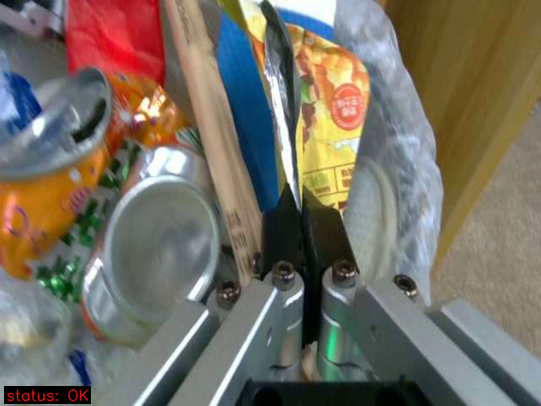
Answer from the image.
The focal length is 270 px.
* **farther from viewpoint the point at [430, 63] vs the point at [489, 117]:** the point at [430, 63]
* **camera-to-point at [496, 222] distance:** 0.563 meters
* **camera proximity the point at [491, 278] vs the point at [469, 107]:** the point at [469, 107]
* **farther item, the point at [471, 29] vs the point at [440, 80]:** the point at [440, 80]
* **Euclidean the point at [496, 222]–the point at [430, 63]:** 0.330 meters
